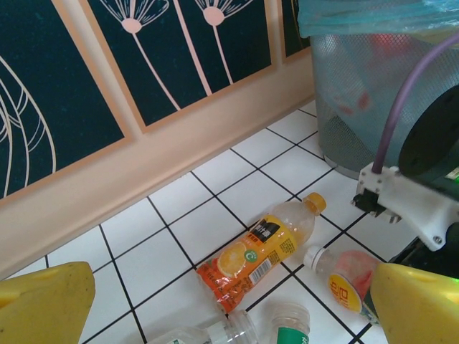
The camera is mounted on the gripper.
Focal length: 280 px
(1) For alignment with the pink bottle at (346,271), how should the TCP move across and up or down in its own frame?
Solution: You'd move 125 millimeters right and 157 millimeters down.
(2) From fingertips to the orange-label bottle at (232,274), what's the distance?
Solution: The orange-label bottle at (232,274) is 249 millimeters away.
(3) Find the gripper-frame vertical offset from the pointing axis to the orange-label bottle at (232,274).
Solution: Go 178 millimeters down.
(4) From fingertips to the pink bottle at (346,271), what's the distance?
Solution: The pink bottle at (346,271) is 254 millimeters away.
